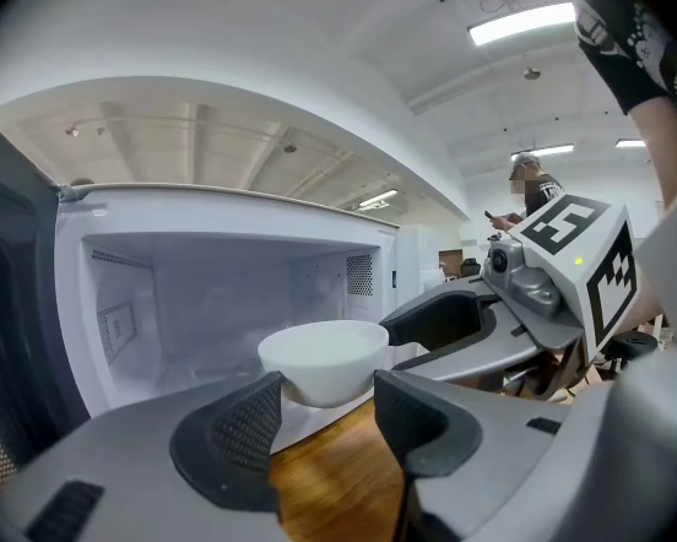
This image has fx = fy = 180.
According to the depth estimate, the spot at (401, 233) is 26 centimetres from the camera.
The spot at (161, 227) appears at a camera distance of 9 centimetres.
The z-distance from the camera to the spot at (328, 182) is 416 centimetres.
